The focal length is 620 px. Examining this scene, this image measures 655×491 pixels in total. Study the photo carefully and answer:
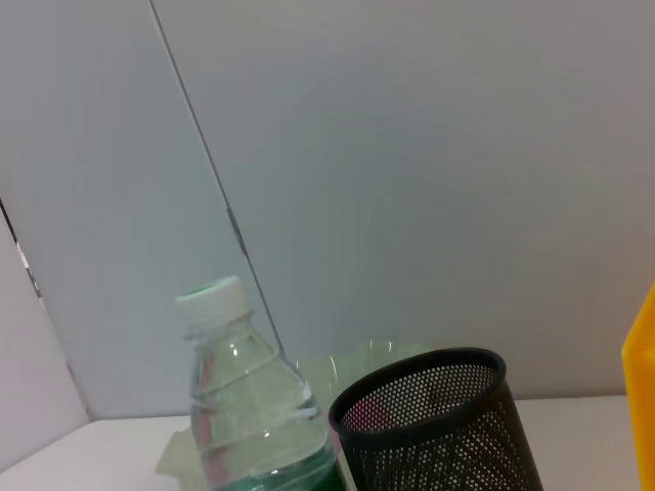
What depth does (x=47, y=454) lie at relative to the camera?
0.77m

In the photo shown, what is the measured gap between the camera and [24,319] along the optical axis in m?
0.81

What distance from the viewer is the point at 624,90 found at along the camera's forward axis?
371 mm

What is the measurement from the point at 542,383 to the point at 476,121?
19.7cm

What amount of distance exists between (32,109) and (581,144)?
0.60m

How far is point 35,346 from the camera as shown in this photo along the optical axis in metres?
0.82

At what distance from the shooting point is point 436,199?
46.1 centimetres

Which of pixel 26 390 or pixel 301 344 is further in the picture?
pixel 26 390

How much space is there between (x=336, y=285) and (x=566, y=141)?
228 millimetres

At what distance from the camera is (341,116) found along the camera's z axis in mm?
484

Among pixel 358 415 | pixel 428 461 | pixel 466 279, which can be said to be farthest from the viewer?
pixel 466 279

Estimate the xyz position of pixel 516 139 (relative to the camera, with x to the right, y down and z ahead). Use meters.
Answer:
(0.121, -0.071, 0.415)

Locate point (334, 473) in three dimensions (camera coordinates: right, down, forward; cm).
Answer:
(0.0, 10.1, 27.9)

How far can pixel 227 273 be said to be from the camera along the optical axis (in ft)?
2.01

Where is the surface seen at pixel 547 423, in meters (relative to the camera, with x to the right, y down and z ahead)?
(0.144, 0.120, 0.424)

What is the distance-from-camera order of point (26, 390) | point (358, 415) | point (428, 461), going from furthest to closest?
point (26, 390), point (358, 415), point (428, 461)

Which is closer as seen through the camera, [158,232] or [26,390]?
[158,232]

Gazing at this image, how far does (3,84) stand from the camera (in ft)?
2.39

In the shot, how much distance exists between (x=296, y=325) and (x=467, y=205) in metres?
0.21

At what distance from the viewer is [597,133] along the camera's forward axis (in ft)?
1.27

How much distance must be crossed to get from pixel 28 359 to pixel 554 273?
67.7 centimetres

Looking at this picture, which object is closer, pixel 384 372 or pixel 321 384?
pixel 384 372

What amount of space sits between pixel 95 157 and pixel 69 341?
0.932 ft
